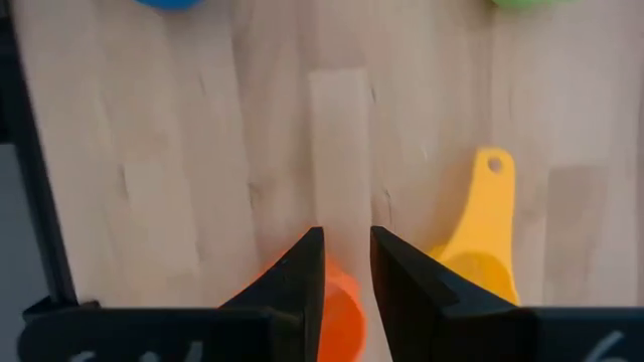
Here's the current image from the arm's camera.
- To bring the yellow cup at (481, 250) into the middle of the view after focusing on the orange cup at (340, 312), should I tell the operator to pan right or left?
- right
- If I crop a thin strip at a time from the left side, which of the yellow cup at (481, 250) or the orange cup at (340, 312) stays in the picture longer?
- the yellow cup
